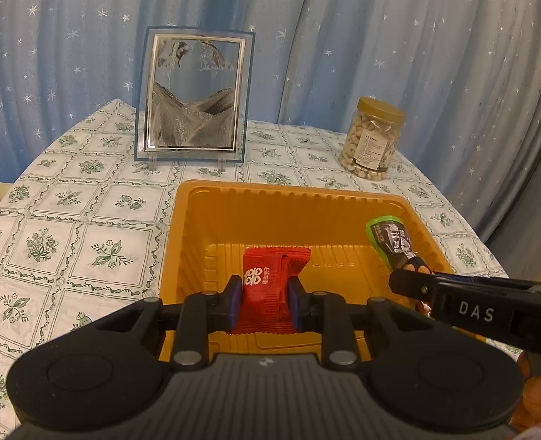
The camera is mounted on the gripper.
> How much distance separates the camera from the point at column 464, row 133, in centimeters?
Around 69.7 centimeters
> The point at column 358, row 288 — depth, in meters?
Around 0.276 meters
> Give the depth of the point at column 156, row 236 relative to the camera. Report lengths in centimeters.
Around 27.6 centimeters
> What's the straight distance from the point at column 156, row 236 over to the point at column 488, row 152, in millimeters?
Around 1309 millimeters
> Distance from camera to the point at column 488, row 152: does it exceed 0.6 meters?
Yes
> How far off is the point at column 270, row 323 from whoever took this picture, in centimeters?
Around 13.9 centimeters
